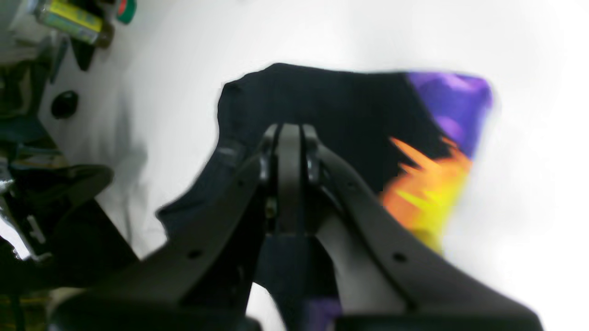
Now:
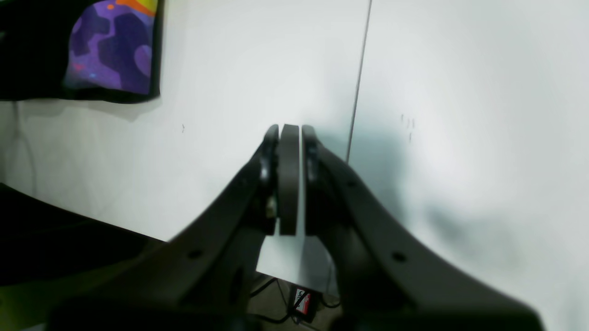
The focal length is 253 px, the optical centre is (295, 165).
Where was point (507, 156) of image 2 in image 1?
out of view
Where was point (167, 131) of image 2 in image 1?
out of view
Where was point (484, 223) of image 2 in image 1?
out of view
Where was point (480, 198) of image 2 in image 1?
out of view
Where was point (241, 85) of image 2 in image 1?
out of view
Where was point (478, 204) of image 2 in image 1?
out of view
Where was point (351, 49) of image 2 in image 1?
out of view
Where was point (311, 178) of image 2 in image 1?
on the gripper
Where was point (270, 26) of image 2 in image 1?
out of view
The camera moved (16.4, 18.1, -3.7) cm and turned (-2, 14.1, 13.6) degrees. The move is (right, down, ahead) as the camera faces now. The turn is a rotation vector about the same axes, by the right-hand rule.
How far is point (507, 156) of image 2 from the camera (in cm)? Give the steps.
In image 1: out of view, so can't triangulate
Depth by eye ≈ 13.7 cm
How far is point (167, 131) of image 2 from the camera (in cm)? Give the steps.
In image 1: out of view, so can't triangulate
Depth by eye ≈ 21.8 cm
